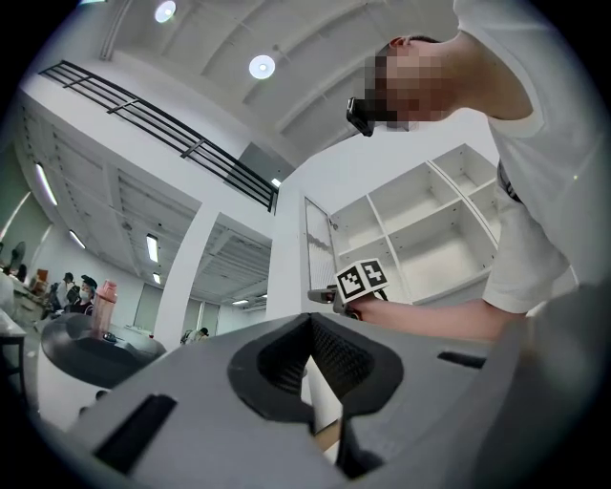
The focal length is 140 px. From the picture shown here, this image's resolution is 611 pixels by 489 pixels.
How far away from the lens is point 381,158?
3.935 feet

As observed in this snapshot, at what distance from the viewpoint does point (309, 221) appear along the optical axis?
2.343 ft

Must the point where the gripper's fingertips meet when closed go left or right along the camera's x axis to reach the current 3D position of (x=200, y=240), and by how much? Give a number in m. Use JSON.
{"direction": "left", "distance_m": 1.013}

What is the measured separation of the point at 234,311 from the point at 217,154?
659.2 centimetres

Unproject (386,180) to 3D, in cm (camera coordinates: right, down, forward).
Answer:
(67.5, -53.1, 106.9)

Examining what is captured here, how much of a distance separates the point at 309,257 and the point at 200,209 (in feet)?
4.54

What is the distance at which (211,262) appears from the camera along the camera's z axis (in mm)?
2844

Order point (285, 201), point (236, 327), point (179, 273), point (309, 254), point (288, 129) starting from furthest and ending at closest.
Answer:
point (236, 327) → point (288, 129) → point (285, 201) → point (179, 273) → point (309, 254)

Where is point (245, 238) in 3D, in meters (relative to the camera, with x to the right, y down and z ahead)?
(-0.837, -0.064, 1.918)

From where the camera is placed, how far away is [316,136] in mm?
4113

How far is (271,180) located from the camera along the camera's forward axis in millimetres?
4516

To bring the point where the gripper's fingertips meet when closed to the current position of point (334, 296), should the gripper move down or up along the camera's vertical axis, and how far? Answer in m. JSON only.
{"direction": "down", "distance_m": 0.070}

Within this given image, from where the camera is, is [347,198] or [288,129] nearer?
[347,198]

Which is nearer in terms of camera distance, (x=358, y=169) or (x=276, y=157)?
(x=358, y=169)

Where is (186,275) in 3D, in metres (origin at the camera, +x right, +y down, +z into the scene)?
(-0.994, 0.272, 0.986)

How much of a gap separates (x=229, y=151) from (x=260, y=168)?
160.1 cm

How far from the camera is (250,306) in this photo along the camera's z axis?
5748 millimetres

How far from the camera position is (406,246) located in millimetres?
738

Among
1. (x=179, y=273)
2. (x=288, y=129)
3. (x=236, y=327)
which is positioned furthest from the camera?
(x=236, y=327)

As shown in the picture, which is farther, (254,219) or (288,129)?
(288,129)

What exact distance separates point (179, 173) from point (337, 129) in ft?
15.35

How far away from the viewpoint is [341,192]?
139.0 centimetres

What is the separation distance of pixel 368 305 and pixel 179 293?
4.290ft

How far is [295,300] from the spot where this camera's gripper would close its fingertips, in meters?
1.19

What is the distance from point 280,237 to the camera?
183.3cm

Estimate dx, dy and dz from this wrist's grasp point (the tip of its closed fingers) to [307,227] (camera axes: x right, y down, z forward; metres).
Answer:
(0.001, -0.125, 0.564)

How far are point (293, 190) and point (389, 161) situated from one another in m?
1.43
